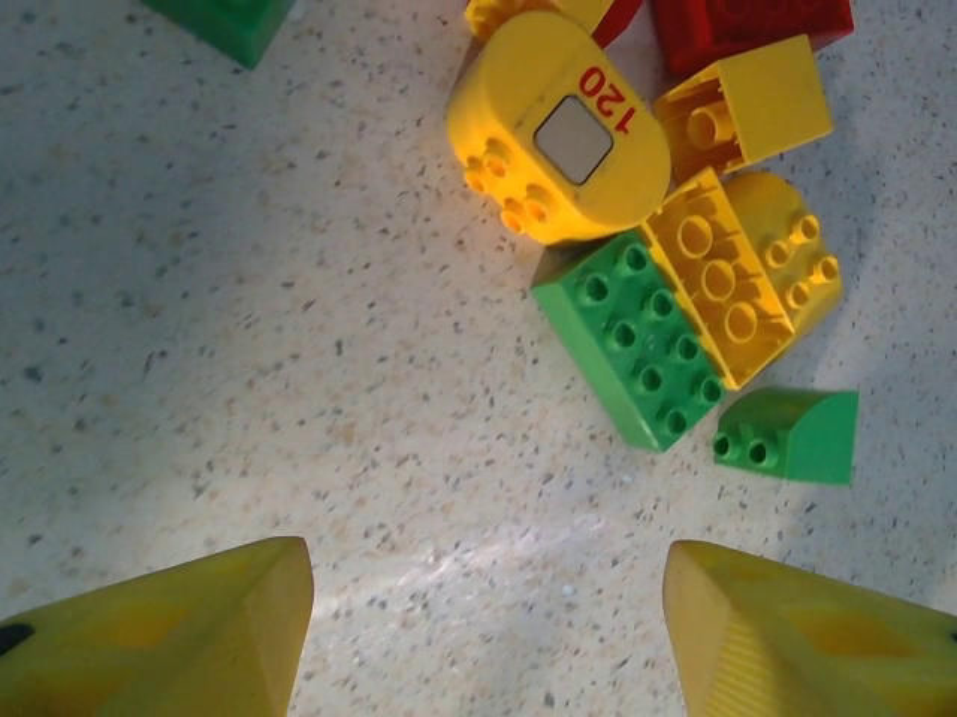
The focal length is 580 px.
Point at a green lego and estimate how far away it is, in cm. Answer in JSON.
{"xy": [609, 305], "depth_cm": 17.0}
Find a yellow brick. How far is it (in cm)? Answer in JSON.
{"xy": [755, 105], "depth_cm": 17.3}
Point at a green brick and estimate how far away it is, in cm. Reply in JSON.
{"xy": [241, 29], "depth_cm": 13.8}
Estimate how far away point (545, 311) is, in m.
0.183
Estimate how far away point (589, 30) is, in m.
0.154
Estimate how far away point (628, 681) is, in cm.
19.8
